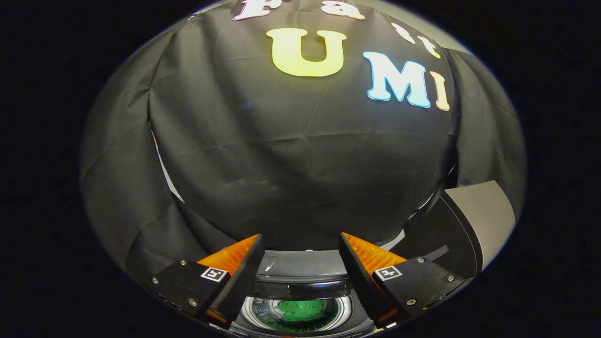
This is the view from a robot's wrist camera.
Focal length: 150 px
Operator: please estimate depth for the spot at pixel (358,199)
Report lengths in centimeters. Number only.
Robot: 75.3
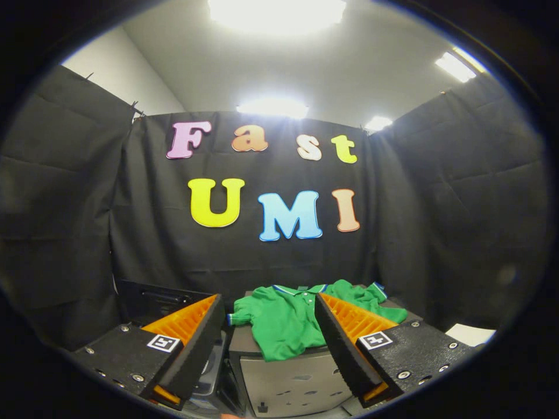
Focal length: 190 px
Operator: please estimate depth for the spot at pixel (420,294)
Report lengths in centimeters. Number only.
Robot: 72.6
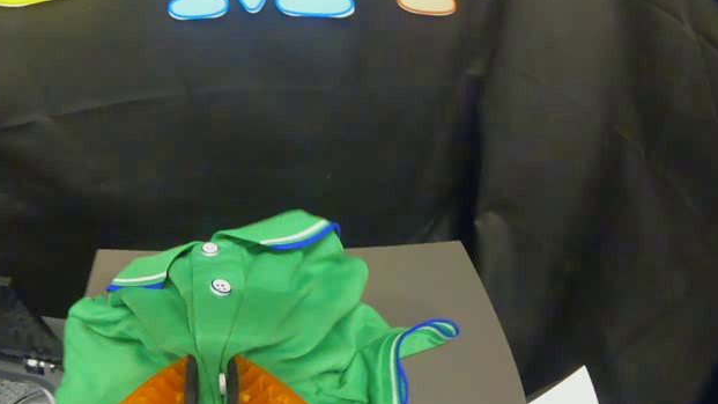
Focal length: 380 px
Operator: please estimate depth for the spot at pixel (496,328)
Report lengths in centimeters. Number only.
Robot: 34.9
